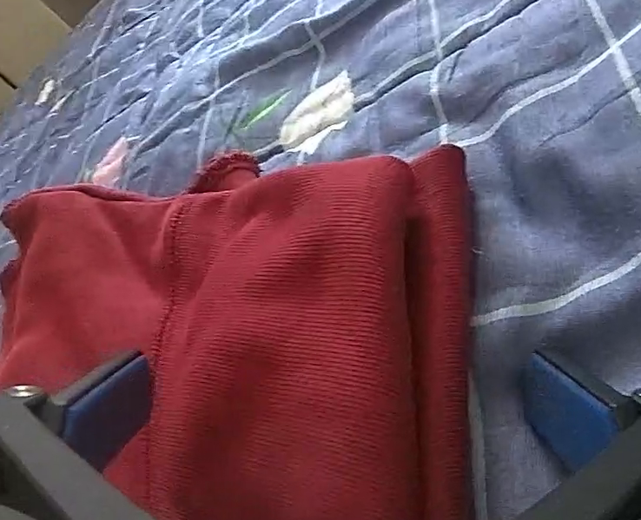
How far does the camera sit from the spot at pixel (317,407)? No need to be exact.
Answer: 15 cm.
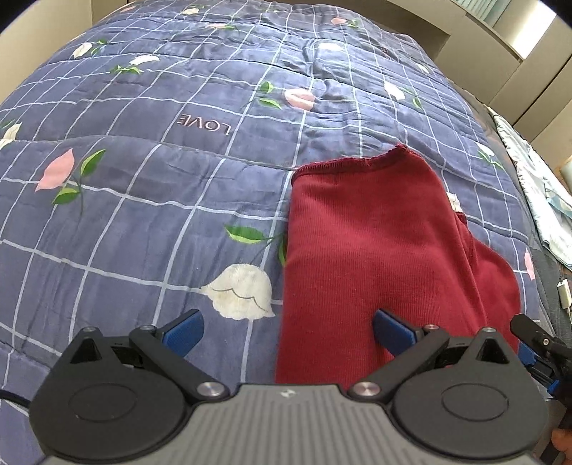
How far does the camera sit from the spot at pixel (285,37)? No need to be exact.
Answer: 42 cm.
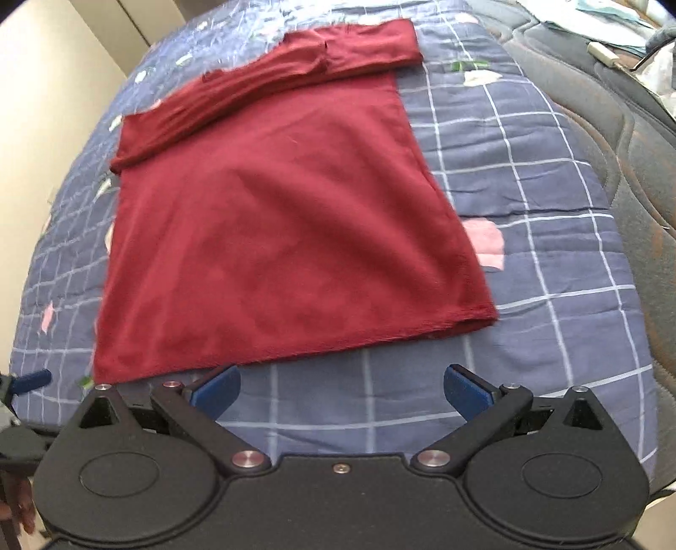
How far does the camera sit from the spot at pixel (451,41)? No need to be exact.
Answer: 33 cm.
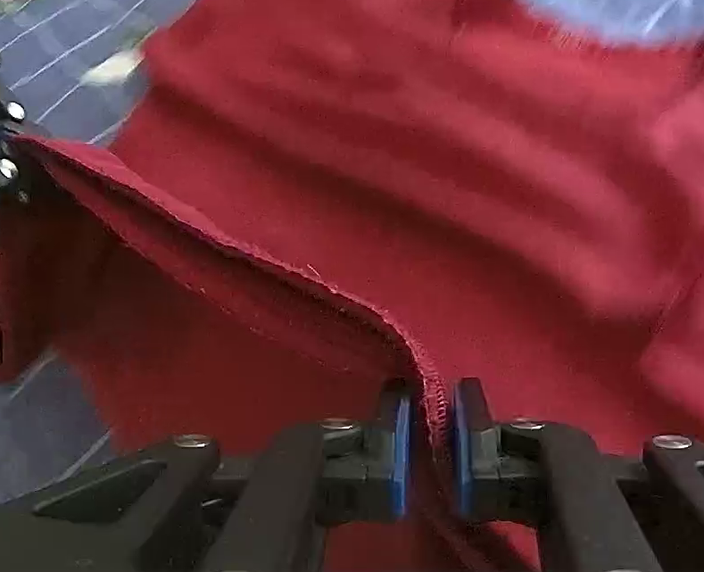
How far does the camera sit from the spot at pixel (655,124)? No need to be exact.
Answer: 32 cm.
